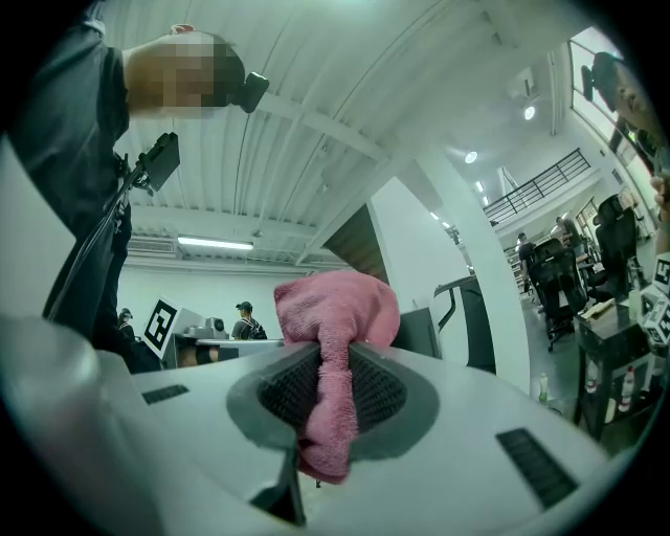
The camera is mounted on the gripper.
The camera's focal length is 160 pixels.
<question>distance the surface at <233, 259> and the surface at <201, 157>
Use feet. Answer in JSON.</question>
<answer>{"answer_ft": 8.4}</answer>
<question>distance the surface at <410, 138> and the surface at <415, 319>
Use feet. Answer in JSON.</question>
<answer>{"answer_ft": 5.3}</answer>
<question>distance the surface at <356, 241> and the surface at <224, 251>
Use feet. Answer in JSON.</question>
<answer>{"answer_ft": 9.3}</answer>
